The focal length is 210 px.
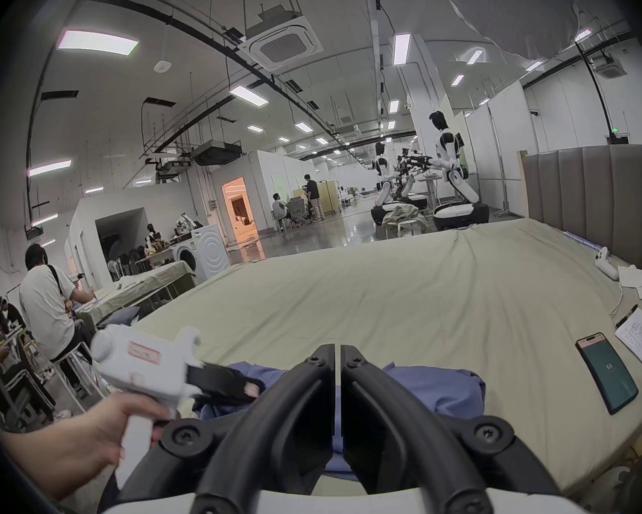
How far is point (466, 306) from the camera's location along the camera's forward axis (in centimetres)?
39.1

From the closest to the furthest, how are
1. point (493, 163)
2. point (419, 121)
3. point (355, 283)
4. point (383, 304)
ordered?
point (383, 304) < point (355, 283) < point (493, 163) < point (419, 121)

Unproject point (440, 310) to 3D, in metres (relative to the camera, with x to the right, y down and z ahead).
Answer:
(0.262, 0.119, 0.414)

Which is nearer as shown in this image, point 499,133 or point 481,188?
point 499,133

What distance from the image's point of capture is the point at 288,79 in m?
5.684

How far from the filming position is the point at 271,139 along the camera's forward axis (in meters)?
8.447

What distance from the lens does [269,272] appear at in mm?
1072

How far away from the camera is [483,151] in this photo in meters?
2.732

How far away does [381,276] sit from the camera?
681mm

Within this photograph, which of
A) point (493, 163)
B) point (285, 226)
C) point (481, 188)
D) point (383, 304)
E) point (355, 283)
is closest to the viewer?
point (383, 304)

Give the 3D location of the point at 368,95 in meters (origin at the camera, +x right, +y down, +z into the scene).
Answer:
(1.845, -6.687, 7.054)

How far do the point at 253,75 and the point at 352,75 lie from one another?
355.0cm

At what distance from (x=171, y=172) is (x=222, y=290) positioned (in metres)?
8.097

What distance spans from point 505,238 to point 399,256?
47.9 centimetres

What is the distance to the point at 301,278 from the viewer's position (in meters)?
0.864

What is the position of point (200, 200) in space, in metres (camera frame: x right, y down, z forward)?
(-4.574, -2.131, 7.164)

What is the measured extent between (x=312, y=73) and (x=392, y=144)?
13.831ft

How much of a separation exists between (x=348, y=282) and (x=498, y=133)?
3.436m

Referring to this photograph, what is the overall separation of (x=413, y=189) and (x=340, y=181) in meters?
3.752

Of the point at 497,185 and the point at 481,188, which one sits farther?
the point at 481,188

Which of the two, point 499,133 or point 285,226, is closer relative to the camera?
point 499,133

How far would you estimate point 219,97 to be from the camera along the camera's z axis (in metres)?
5.123

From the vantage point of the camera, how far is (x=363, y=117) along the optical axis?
7771 millimetres
